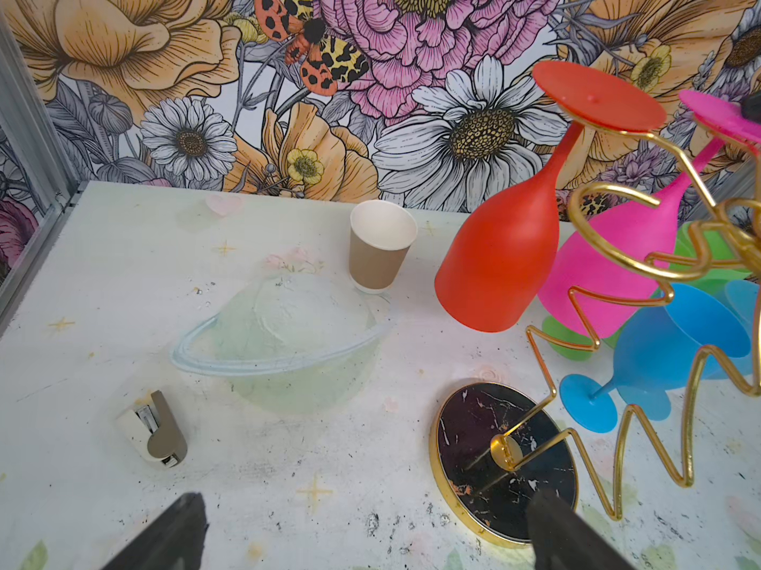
Is the brown paper cup over to the right of my hand? Return JSON. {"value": true}
Please state how far the brown paper cup at (383, 225) has to travel left/right, up/down and forward/back, in directions relative to the camera, to get to the small stapler at (147, 424). In cm, please. A rough figure will do. Use signs: + is right and up and forward. Return JSON. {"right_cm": -22, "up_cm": -20, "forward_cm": -14}
